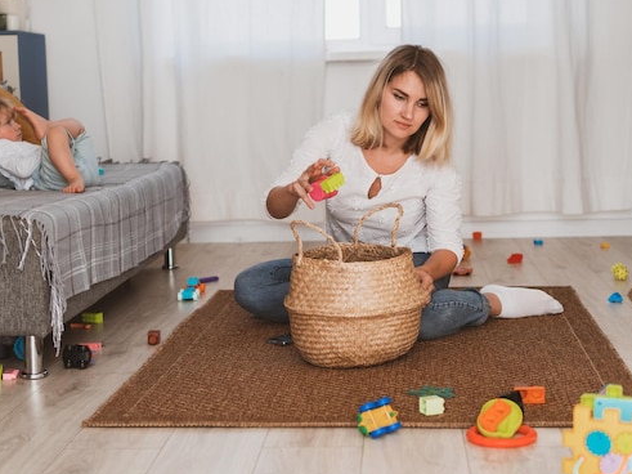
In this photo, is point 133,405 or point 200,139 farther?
point 200,139

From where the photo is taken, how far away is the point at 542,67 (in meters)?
4.54

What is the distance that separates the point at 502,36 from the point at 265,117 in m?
1.07

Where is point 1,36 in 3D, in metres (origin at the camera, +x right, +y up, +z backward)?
(-1.31, 0.84, -4.48)

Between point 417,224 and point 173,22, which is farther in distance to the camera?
point 173,22

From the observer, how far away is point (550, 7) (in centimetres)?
450

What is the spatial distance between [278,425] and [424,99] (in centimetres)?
95

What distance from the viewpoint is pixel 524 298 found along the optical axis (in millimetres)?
3064

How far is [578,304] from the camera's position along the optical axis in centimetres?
325

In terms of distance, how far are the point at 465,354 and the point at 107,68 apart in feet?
8.71

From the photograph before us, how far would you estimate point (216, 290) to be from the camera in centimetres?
369

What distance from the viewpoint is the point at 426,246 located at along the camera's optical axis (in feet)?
9.78

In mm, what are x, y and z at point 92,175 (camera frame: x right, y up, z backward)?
(-707, 193, -3380)

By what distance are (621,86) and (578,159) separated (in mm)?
351

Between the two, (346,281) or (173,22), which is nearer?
(346,281)

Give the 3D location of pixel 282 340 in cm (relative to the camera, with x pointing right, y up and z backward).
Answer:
(-9, -27, -281)

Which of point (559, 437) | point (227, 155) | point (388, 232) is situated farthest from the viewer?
point (227, 155)

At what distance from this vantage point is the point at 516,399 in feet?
7.08

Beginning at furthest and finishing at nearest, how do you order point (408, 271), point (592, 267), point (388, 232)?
point (592, 267) → point (388, 232) → point (408, 271)

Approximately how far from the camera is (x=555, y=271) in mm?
3926

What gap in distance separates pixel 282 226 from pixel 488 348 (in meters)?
2.23

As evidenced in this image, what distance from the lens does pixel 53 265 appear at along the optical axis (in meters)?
2.54

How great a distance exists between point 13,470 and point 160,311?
1.43 metres
